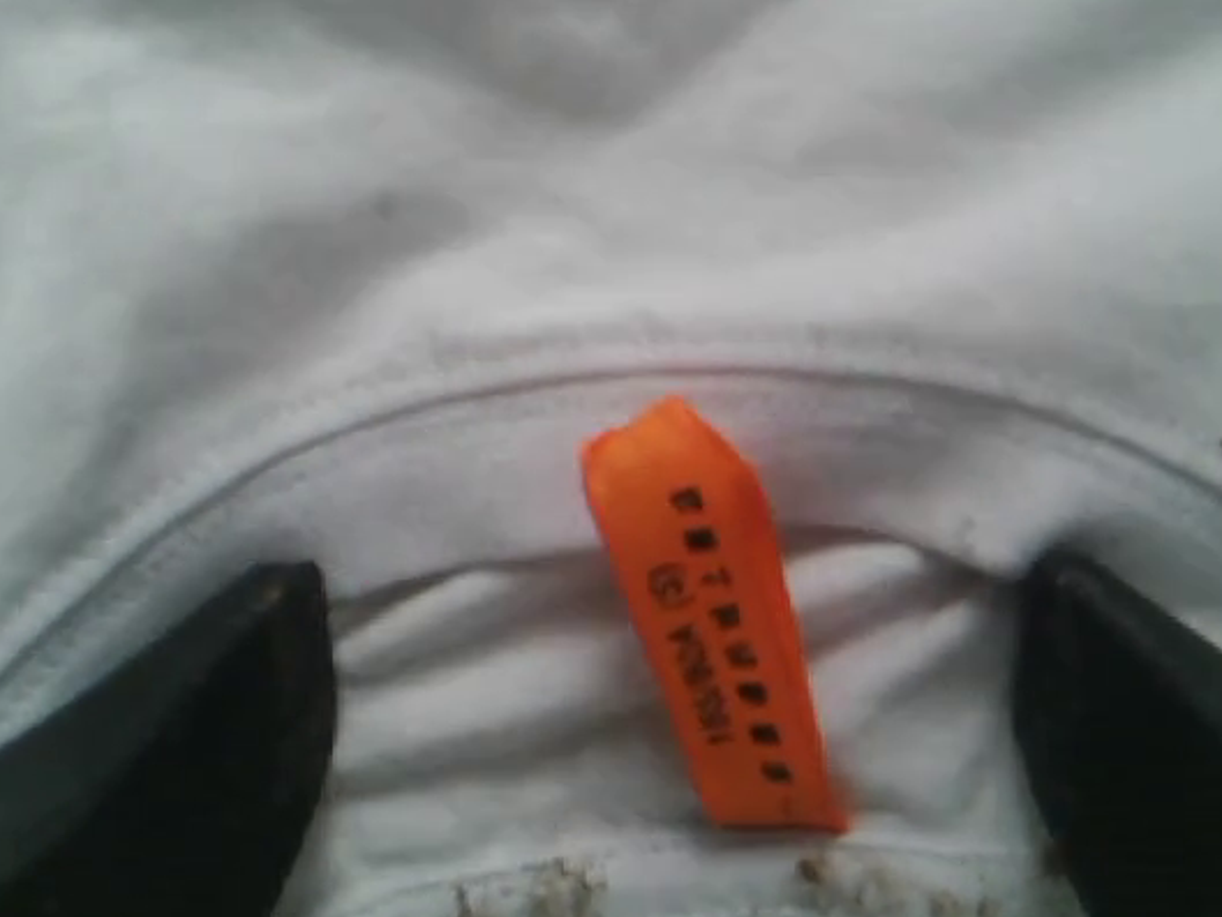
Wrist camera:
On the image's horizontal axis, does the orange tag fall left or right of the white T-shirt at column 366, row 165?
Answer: right
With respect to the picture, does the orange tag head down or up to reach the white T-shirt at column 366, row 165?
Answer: up
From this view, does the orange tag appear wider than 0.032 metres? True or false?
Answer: False.
